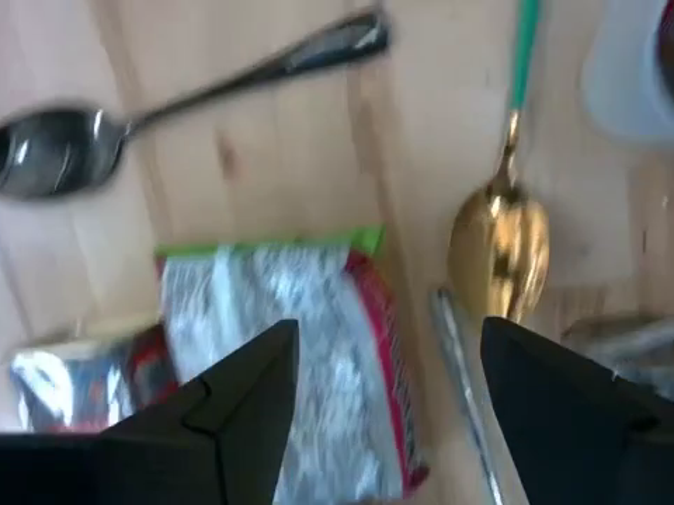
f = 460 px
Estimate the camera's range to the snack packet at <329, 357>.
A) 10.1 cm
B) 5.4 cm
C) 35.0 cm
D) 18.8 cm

D

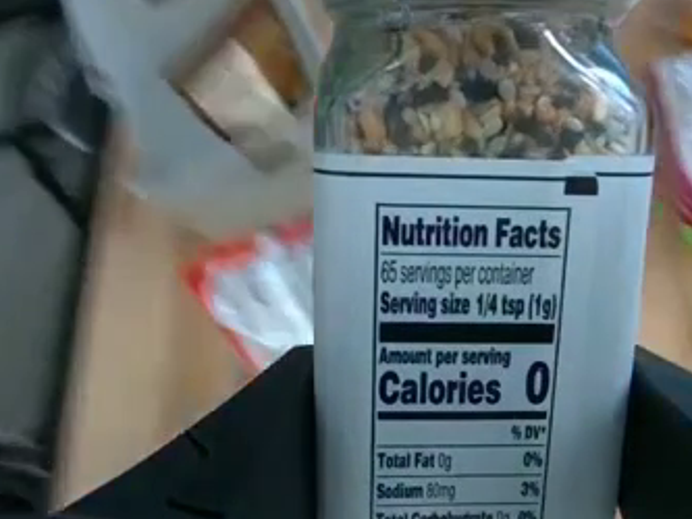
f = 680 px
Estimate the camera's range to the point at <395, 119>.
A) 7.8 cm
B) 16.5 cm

A

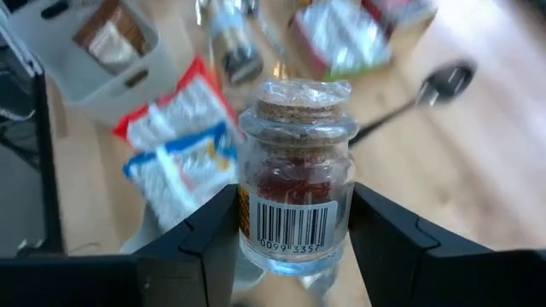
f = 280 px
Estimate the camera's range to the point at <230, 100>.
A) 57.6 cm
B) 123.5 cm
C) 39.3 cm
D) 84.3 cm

C

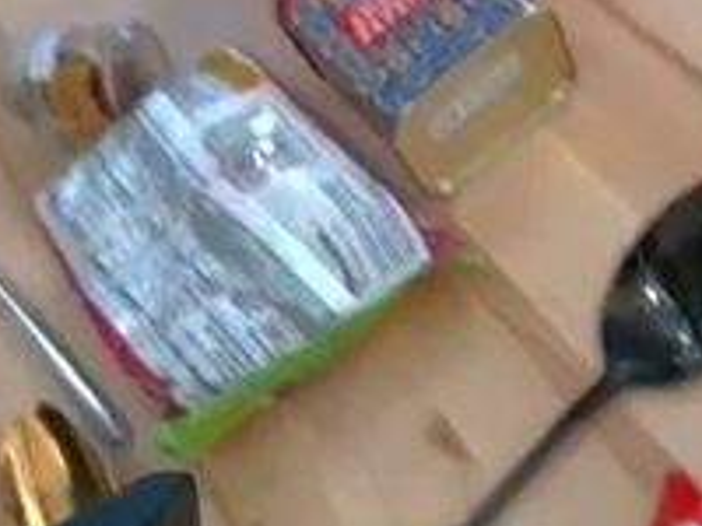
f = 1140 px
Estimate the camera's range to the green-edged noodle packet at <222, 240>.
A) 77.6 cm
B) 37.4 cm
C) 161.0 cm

B

